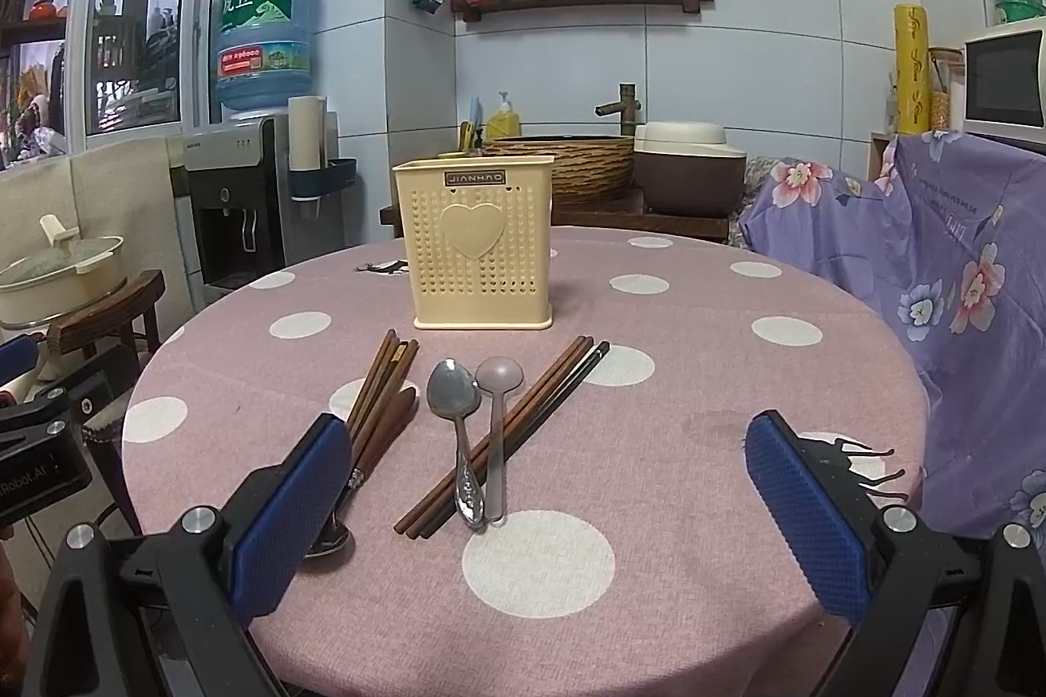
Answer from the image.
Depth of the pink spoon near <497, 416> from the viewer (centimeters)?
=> approximately 30.8 centimeters
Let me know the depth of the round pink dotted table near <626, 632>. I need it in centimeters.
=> approximately 16.0 centimeters
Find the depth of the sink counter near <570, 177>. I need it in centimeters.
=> approximately 103.8 centimeters
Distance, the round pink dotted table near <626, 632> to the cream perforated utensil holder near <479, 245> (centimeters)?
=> approximately 33.4 centimeters
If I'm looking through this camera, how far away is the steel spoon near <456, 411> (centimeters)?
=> approximately 31.6 centimeters
